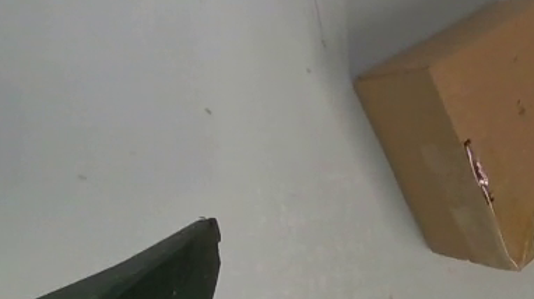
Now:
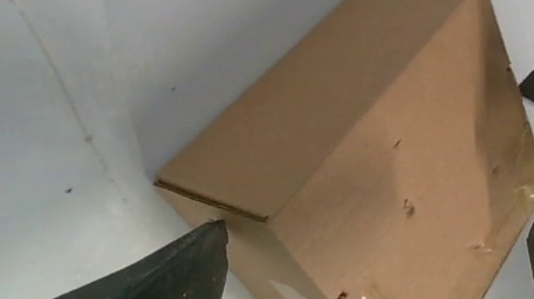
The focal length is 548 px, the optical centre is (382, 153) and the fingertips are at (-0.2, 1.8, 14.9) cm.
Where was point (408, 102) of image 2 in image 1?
[523, 34]
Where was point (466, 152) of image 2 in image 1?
out of view
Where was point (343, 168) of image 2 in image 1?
[476, 54]
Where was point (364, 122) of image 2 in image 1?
[493, 33]
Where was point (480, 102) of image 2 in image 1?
out of view
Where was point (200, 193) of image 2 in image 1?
[382, 73]
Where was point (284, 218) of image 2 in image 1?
[437, 66]
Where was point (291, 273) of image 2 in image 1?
[436, 120]
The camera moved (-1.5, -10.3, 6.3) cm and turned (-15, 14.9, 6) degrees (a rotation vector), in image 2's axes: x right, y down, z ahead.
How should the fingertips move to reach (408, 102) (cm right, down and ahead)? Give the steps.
In image 1: (523, 34)
Lens distortion: small
Without the rotation = (523, 34) rotated by (15, -14.9, -6) degrees = (362, -131)
Parallax in y = -131 - 102 = -233 px
Pixels from centre = -131 - 153 = -284 px
Depth = (focal length * move down - pixels from centre * move ahead) / parallax = (548 * (-10.3) - (-284) * 6.3) / (-233) = (-5644.4 - (-1789.2)) / (-233) = -3855.2 / (-233) = 16.5 cm
Right of the camera = (x - centre x) * depth / focal length = (408 - 382) * 16.5 / 548 = 0.8 cm
Down from the camera = (y - centre y) * depth / focal length = (102 - 153) * 16.5 / 548 = -1.5 cm
Offset = (right, down, depth) - fingertips = (0.8, -1.5, 16.5) - (-0.2, 1.8, 14.9) = (1.0, -3.3, 1.6) cm
Would the fingertips close on that exact spot? no
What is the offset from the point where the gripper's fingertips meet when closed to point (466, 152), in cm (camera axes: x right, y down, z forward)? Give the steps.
In image 1: out of view, so can't triangulate
Depth ~ 18.8 cm
Right of the camera = (x - centre x) * depth / focal length = (466 - 382) * 18.8 / 548 = 2.9 cm
Down from the camera = (y - centre y) * depth / focal length = (152 - 153) * 18.8 / 548 = 0.0 cm
Offset = (right, down, depth) - fingertips = (2.9, 0.0, 18.8) - (-0.2, 1.8, 14.9) = (3.1, -1.8, 3.9) cm
Would the fingertips close on that exact spot? no
